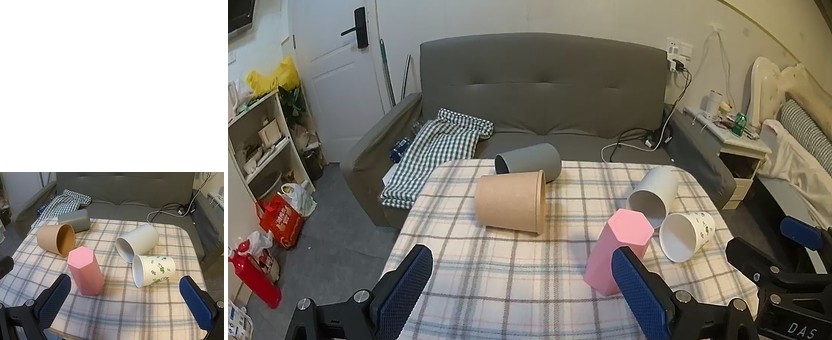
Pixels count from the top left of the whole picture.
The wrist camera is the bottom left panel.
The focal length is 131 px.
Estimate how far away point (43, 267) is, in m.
0.303
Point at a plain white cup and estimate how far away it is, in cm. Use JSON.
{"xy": [137, 241], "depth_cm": 30.4}
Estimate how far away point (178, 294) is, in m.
0.263
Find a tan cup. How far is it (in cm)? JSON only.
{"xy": [56, 239], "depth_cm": 28.7}
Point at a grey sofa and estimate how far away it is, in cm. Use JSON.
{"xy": [126, 184], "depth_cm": 93.3}
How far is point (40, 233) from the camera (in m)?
0.307
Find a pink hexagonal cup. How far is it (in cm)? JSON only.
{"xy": [86, 271], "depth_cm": 21.2}
